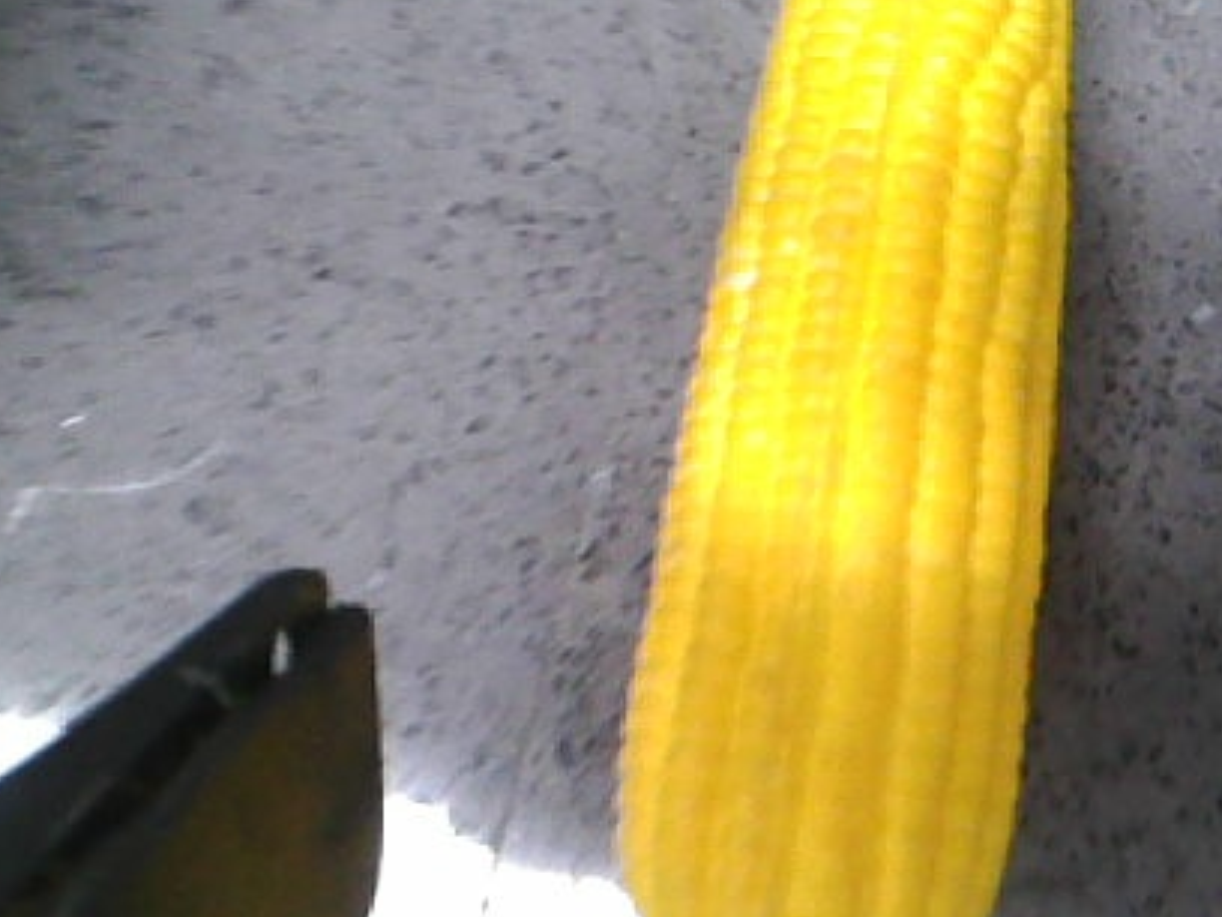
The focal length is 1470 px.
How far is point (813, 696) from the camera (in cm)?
17.3
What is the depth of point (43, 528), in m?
0.22
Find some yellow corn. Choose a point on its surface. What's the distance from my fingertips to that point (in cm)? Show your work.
Where the fingertips would meet: pixel (843, 667), depth: about 11.7 cm
Yellow corn: pixel (831, 678), depth: about 17.3 cm
Ahead = object depth - fingertip depth = 17.3 - 11.7 = 5.6 cm
Right of the fingertips: about 0.0 cm
Down from the fingertips: about 1.7 cm
Total distance = sqrt(ahead^2 + right^2 + down^2) = sqrt(5.6^2 + 0.0^2 + 1.7^2) = 5.9 cm
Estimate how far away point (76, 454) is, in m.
0.22
